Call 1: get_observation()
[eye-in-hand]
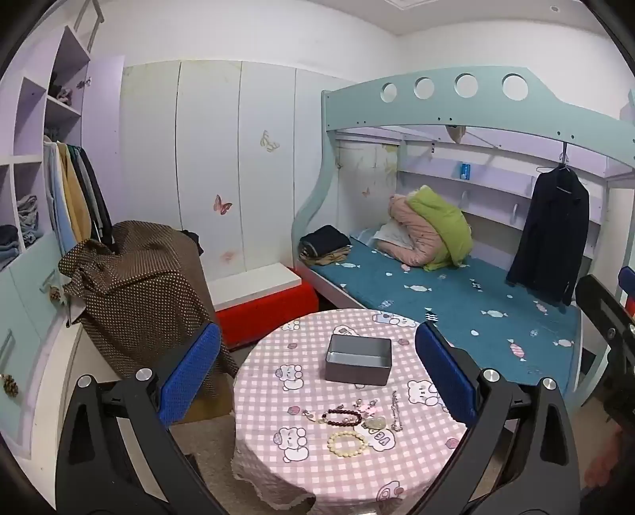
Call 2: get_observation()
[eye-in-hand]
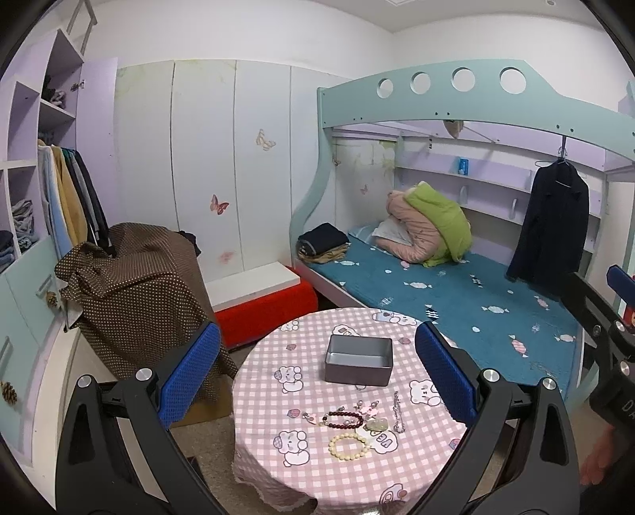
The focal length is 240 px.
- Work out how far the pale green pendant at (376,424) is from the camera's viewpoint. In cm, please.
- 36.9 cm.
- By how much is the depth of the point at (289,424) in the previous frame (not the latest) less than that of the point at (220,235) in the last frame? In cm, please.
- 108.2 cm.
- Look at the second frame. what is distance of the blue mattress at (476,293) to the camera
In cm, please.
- 120.7 cm.
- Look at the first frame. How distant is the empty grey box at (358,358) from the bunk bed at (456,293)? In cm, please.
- 102.2 cm.
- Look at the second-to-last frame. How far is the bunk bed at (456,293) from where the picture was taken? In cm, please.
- 127.5 cm.
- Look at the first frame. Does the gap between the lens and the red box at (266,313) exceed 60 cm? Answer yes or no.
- Yes.
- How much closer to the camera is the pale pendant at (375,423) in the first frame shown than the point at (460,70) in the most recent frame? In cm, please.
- 31.3 cm.
